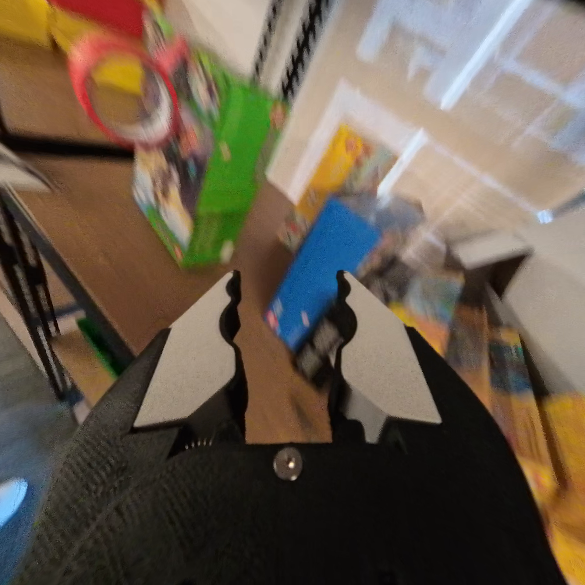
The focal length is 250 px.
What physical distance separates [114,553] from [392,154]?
2.008 ft

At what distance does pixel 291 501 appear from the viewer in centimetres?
4.5

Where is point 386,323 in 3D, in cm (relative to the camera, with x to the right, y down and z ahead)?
(3.6, 1.2, 9.3)

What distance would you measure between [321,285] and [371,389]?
0.796 ft

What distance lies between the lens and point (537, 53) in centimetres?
42.5

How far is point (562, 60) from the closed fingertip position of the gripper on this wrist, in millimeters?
648

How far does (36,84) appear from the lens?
56.6cm

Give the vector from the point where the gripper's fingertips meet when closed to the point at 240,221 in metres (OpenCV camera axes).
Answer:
(-0.081, -0.101, 0.240)

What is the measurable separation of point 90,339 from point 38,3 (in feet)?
3.010

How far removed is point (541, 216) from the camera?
1.621 feet

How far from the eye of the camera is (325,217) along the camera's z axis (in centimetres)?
27.6

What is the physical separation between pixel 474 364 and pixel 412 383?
0.261 m

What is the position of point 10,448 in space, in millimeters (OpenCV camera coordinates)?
(-1103, 609, 961)

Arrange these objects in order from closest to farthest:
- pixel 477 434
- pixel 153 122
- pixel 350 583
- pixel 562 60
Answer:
pixel 350 583 < pixel 477 434 < pixel 153 122 < pixel 562 60

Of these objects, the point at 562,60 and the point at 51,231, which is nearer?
the point at 51,231

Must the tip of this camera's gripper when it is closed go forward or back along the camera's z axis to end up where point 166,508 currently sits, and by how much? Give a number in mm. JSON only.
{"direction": "back", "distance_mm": 109}

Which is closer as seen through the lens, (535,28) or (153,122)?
(153,122)

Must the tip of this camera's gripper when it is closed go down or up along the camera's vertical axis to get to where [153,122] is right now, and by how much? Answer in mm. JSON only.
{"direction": "up", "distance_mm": 204}

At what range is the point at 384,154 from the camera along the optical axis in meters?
0.482

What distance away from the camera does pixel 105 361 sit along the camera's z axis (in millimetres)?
627

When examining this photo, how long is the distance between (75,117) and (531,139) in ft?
3.100

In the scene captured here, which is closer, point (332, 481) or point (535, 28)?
point (332, 481)

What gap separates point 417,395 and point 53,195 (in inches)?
20.91

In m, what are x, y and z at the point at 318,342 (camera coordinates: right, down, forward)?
(0.034, 0.064, 0.313)

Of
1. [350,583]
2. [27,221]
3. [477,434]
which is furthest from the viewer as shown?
[27,221]

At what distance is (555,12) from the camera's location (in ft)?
1.309

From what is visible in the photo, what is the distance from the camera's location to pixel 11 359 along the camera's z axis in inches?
44.73
